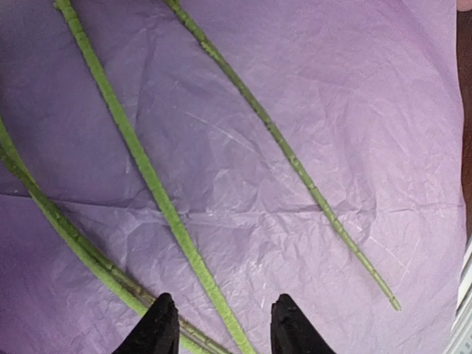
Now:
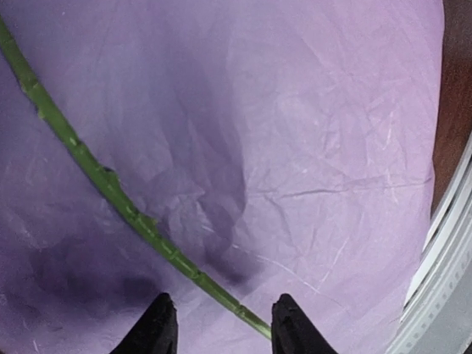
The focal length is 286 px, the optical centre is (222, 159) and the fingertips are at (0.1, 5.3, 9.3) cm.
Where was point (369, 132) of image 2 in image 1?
[425, 181]
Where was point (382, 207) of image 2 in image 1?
[436, 220]
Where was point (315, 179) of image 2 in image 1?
[404, 204]
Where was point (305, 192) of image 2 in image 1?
[399, 210]
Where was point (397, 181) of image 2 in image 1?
[442, 205]
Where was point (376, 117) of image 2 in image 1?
[428, 173]
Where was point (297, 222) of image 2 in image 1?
[396, 226]
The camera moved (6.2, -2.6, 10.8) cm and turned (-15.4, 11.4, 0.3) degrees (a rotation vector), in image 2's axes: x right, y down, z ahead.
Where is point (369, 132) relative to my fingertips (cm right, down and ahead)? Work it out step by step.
Same point in image 1: (425, 181)
Lens distortion: too large to triangulate
Depth by eye ~ 9.4 cm
Right of the camera ~ 5.3 cm
Down from the camera ~ -1.0 cm
From the fingertips = (right, down, depth) - fingertips = (5.3, -1.0, 9.4) - (0.1, 5.3, 9.3) = (5.2, -6.3, 0.1) cm
Between the fingers? no
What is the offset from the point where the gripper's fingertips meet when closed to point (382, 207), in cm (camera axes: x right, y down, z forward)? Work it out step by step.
Same point in image 1: (436, 220)
Lens distortion: too large to triangulate
Depth by eye ~ 10.6 cm
Right of the camera ~ 6.7 cm
Down from the camera ~ 2.0 cm
From the fingertips = (right, down, depth) - fingertips = (6.7, 2.0, 10.6) - (0.1, 5.3, 9.3) = (6.6, -3.3, 1.3) cm
Between the fingers? no
